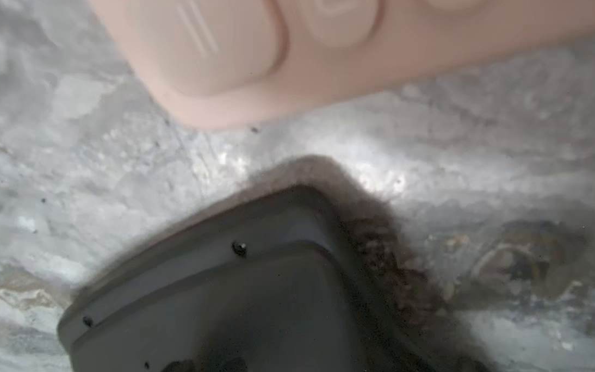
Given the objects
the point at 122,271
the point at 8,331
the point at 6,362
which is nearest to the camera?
the point at 122,271

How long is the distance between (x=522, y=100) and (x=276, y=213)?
55 mm

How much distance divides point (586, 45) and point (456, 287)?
62 millimetres

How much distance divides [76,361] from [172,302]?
5.1 centimetres

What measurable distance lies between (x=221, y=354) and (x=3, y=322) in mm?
126

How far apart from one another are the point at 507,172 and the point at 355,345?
47mm

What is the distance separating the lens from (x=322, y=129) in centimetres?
7.8

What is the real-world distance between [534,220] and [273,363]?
0.067m

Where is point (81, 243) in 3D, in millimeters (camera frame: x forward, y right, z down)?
(120, -66, 16)

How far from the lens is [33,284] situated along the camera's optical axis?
141mm

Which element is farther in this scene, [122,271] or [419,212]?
[122,271]

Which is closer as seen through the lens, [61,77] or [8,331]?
[61,77]

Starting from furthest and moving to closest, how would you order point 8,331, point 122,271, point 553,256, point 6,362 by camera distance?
point 6,362 > point 8,331 > point 122,271 > point 553,256

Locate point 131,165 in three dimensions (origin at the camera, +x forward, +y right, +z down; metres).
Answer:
(0.096, -0.042, -0.005)

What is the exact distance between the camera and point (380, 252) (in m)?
0.095

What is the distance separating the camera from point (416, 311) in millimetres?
106

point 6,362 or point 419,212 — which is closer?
point 419,212

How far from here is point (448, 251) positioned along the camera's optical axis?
0.294ft

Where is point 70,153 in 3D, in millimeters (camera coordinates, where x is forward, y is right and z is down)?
(98, -57, -8)

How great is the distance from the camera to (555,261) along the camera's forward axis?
8.4 centimetres

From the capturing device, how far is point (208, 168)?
0.091m

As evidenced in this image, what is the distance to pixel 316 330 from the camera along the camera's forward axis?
0.262ft

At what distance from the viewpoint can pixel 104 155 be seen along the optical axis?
0.096 meters
